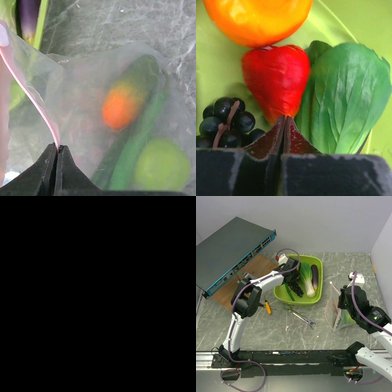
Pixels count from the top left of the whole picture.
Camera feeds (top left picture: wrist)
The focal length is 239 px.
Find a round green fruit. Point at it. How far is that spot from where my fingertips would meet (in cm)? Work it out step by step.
Where the fingertips would meet: pixel (57, 149), depth ≈ 14.9 cm
Round green fruit: pixel (162, 165), depth ≈ 36.0 cm
Forward = object depth − fingertip depth = 36.0 − 14.9 = 21.1 cm
Right of the fingertips ≈ 15.1 cm
Down from the fingertips ≈ 5.0 cm
Distance = √(forward² + right² + down²) = √(21.1² + 15.1² + 5.0²) = 26.4 cm
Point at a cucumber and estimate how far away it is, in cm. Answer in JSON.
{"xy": [137, 143], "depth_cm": 37.0}
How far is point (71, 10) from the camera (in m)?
0.420
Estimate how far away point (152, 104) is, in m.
0.378
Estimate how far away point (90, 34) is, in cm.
40.9
